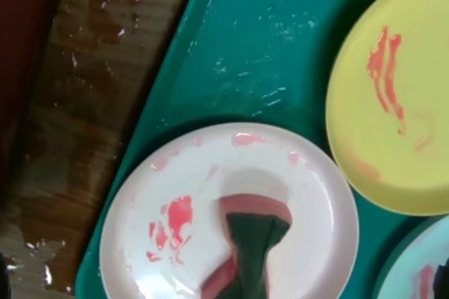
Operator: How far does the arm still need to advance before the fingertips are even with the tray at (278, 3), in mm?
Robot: The tray at (278, 3): 234 mm.
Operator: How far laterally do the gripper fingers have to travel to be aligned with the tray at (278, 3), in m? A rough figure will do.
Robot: Around 0.04 m right.
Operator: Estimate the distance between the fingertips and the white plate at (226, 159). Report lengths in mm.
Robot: The white plate at (226, 159) is 216 mm away.
